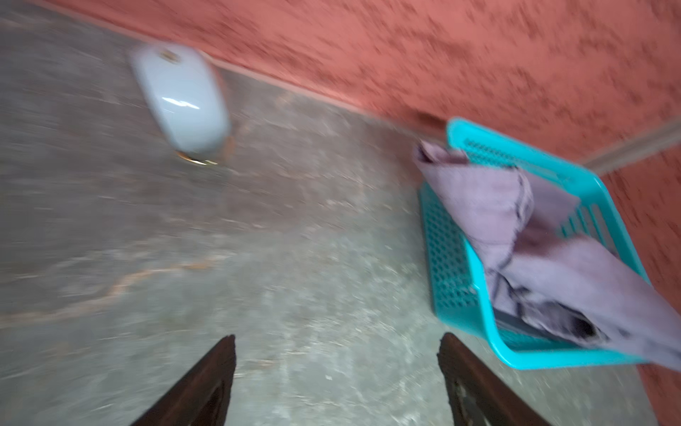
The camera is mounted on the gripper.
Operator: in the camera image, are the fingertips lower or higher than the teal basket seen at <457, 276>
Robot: lower
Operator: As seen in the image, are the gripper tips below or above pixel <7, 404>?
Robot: above
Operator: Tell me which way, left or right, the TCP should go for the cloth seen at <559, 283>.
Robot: right
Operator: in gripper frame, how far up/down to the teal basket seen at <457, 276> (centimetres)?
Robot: down: 9.6
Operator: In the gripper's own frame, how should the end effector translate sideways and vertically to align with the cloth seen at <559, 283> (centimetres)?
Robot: right: 22.6, down: 8.1
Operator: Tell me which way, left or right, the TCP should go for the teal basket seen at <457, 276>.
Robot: right
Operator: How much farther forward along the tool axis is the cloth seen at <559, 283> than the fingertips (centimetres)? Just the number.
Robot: 12.1
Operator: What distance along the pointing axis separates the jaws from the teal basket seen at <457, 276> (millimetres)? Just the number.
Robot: 150
